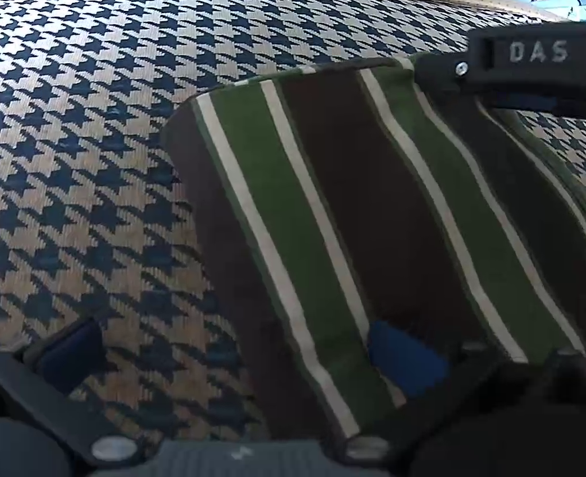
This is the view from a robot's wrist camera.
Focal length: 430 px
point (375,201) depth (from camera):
0.18 m
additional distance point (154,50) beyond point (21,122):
0.05 m
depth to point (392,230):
0.17 m
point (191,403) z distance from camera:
0.15 m
